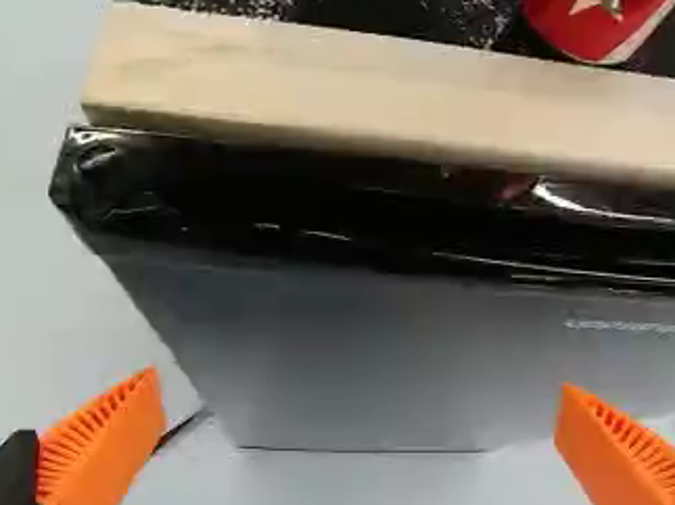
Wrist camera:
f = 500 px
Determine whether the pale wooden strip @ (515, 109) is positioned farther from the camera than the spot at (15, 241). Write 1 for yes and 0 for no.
0

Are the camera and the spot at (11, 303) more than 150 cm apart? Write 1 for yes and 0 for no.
0

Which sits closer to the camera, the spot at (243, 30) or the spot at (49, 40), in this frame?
spot at (243, 30)

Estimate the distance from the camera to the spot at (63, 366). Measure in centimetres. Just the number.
84.9

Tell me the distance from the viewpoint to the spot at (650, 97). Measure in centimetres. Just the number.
21.7

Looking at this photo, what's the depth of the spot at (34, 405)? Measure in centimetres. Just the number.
81.6

